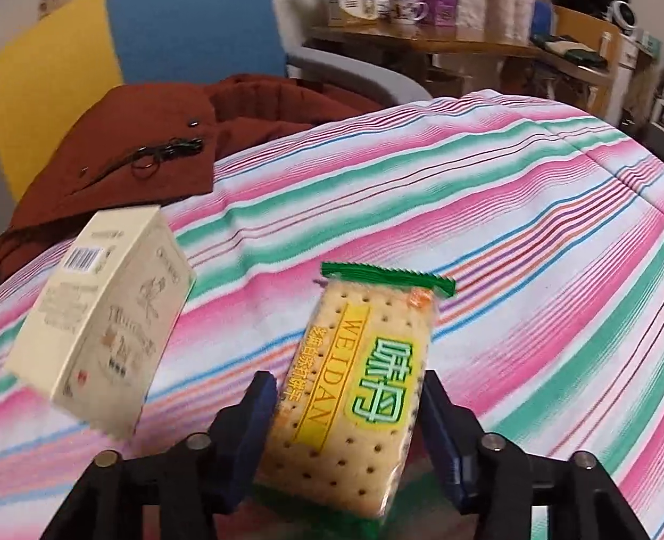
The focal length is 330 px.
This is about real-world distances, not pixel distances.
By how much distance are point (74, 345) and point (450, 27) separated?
1.18 metres

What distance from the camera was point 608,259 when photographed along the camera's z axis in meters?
0.15

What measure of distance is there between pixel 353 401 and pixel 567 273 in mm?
142

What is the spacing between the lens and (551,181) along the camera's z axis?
20.6cm

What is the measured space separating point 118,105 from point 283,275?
248mm

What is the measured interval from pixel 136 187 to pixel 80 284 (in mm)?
126

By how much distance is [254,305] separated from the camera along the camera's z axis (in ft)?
0.51

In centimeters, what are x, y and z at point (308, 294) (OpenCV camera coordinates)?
(-1.1, 1.2, 15.6)

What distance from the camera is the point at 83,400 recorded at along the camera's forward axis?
0.09 metres

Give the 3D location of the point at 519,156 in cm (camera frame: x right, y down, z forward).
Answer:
(15.5, -9.7, 23.1)

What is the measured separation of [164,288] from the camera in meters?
0.14

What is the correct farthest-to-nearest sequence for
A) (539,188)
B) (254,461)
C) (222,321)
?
(539,188), (222,321), (254,461)

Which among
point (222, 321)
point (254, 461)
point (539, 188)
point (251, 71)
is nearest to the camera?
point (254, 461)

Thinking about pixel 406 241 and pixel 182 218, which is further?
pixel 182 218

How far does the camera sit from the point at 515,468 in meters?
0.06

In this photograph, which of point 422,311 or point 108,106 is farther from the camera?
point 108,106

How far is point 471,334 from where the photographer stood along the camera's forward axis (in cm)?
13.4

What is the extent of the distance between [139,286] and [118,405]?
0.171ft

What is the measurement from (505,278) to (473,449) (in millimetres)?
108

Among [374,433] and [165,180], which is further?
[165,180]

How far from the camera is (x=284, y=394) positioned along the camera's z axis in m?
0.10

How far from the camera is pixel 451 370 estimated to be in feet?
0.41

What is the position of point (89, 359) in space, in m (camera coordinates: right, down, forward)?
(-0.092, 0.032, 0.095)
